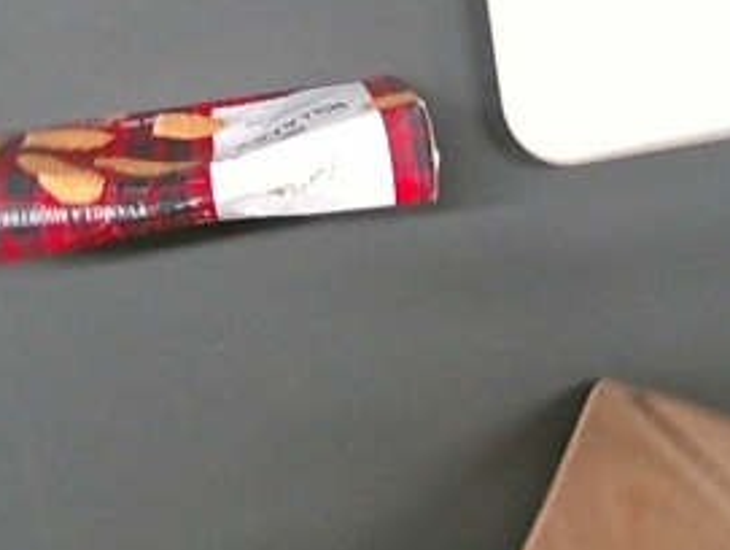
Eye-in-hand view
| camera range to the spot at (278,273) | 53.7 centimeters |
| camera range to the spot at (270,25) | 50.8 centimeters |
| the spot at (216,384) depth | 54.7 centimeters |
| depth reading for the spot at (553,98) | 52.5 centimeters |
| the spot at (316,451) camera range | 56.2 centimeters |
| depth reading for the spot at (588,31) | 52.0 centimeters |
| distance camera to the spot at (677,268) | 55.9 centimeters |
